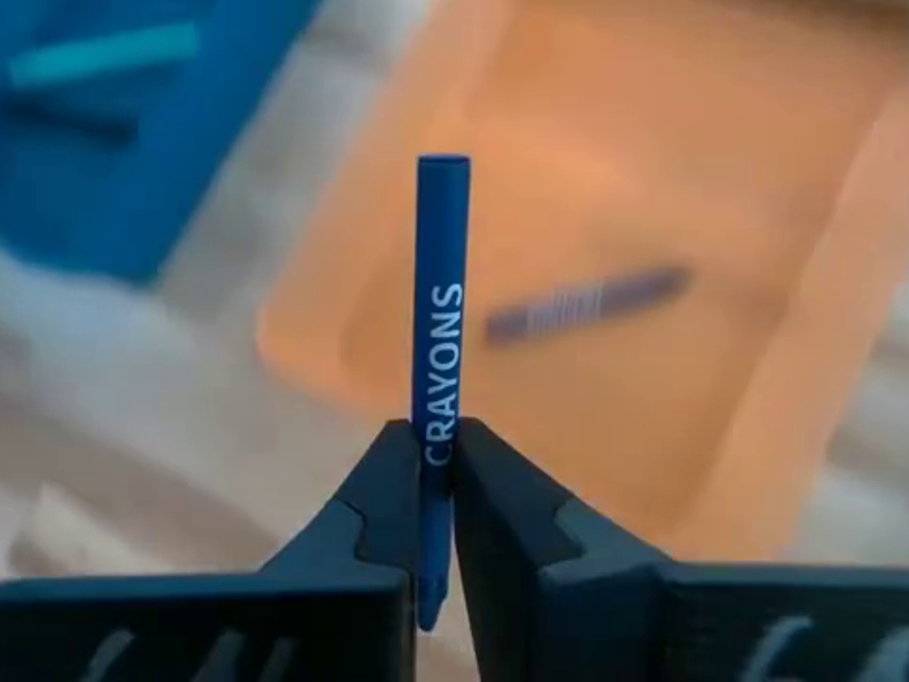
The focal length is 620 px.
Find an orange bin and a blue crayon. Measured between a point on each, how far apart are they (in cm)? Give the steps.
Orange bin: pixel (716, 135), depth ≈ 27.1 cm
Blue crayon: pixel (442, 192), depth ≈ 9.0 cm
Difference across the image ≈ 15.7 cm
Depth difference = 27.1 − 9.0 = 18.1 cm
Distance = √(difference across the image² + depth difference²) = √(15.7² + 18.1²) = 24.0 cm
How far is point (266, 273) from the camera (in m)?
0.309
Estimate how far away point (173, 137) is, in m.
0.279
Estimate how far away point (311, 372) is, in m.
0.294
